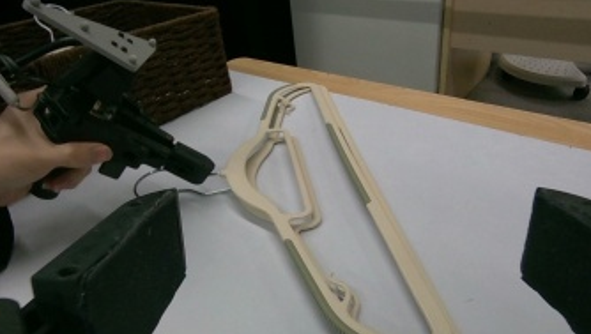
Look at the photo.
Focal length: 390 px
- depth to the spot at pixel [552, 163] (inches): 13.3
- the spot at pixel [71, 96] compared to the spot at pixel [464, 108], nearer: spot at pixel [71, 96]
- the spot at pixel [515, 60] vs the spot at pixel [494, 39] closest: spot at pixel [494, 39]
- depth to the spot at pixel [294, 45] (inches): 66.8
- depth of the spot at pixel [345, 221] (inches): 12.5
